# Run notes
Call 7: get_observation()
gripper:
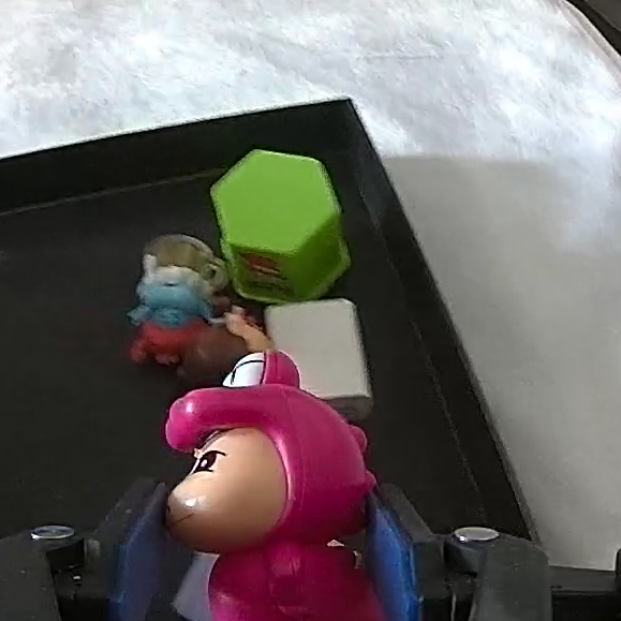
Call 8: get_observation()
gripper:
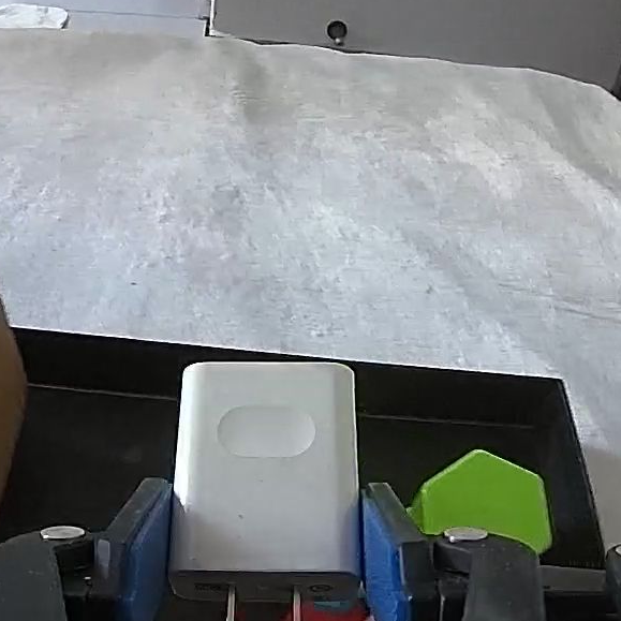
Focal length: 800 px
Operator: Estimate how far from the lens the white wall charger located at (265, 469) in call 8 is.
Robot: It's about 133 millimetres away.
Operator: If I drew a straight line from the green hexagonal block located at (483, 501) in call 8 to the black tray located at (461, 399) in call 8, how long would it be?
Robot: Roughly 86 millimetres.
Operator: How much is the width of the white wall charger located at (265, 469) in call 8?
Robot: About 31 millimetres, judging by the image.
